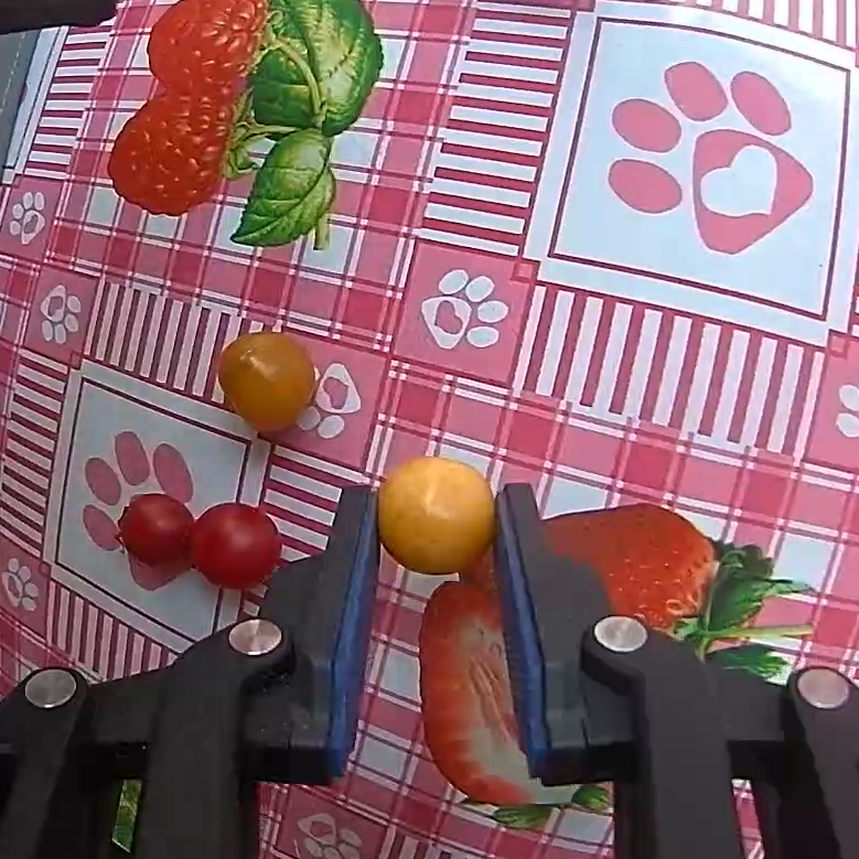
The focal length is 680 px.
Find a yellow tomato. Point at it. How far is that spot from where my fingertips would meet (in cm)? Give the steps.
Where the fingertips would meet: pixel (437, 524), depth ~ 12.9 cm
Yellow tomato: pixel (265, 382), depth ~ 14.9 cm
Forward = object depth - fingertip depth = 14.9 - 12.9 = 2.0 cm
Right of the fingertips ~ -3.8 cm
Down from the fingertips ~ -2.6 cm
Straight-line distance = sqrt(forward**2 + right**2 + down**2) = sqrt(2.0**2 + (-3.8)**2 + (-2.6)**2) = 5.0 cm
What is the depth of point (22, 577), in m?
0.190
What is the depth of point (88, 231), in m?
0.192
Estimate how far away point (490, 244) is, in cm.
15.5
